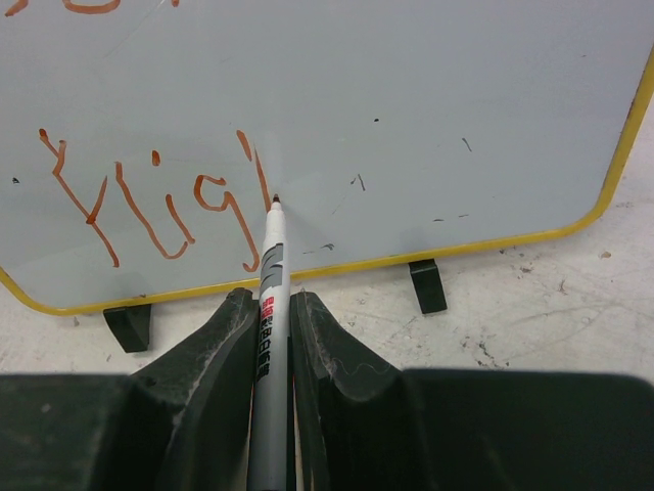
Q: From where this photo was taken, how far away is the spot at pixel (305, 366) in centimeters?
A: about 8.4 cm
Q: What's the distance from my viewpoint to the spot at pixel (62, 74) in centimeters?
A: about 14.9 cm
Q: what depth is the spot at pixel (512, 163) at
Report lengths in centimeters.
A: about 19.1 cm
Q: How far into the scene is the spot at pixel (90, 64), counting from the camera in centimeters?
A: about 14.8 cm
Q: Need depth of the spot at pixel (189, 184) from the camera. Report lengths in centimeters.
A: about 18.6 cm
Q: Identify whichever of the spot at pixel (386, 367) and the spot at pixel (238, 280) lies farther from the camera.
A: the spot at pixel (238, 280)
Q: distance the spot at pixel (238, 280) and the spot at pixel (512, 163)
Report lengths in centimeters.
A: about 13.9 cm
